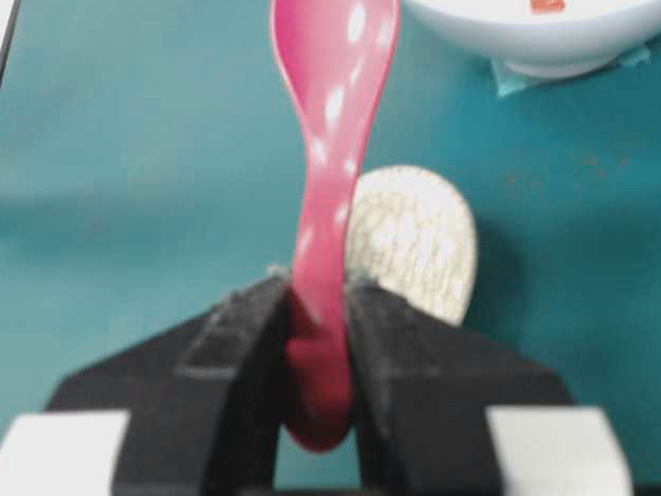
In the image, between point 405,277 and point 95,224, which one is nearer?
point 405,277

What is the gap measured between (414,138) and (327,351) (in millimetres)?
191

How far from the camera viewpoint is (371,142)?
1.069 feet

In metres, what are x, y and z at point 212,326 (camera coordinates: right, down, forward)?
(-0.019, 0.013, 0.110)

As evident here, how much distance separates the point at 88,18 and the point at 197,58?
0.382 ft

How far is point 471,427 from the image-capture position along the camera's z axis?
0.075 m

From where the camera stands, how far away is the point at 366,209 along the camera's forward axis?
0.911ft

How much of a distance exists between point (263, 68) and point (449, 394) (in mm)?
326

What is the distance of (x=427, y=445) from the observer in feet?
0.238

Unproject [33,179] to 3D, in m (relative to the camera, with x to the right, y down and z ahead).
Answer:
(-0.170, -0.039, 0.390)

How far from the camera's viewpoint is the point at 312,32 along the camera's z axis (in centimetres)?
16.4

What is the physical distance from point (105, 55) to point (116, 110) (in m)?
0.058

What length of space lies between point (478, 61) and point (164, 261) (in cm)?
17.9

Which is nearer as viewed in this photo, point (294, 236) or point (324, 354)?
point (324, 354)

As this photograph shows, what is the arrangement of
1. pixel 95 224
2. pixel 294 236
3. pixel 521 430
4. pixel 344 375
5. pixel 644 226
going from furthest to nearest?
pixel 95 224 > pixel 294 236 > pixel 644 226 > pixel 344 375 > pixel 521 430

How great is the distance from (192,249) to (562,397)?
0.259 metres

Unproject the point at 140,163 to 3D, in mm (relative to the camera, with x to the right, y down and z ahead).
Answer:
(-102, -45, 368)

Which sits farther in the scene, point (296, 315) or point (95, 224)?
point (95, 224)

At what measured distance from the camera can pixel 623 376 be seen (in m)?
0.230

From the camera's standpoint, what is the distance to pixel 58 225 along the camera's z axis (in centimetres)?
36.1

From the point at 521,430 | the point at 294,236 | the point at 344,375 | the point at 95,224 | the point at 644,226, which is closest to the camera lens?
the point at 521,430

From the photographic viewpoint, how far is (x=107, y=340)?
30.7cm

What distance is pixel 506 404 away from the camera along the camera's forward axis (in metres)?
0.079
